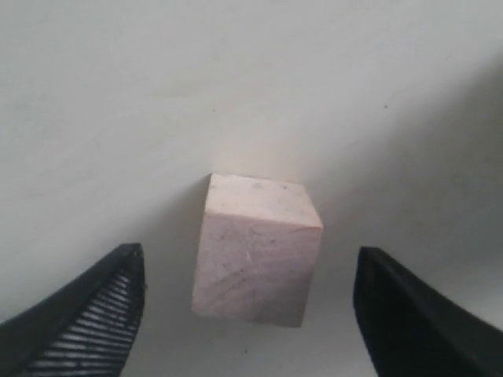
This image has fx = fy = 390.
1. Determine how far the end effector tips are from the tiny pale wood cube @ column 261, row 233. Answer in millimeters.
13 mm.
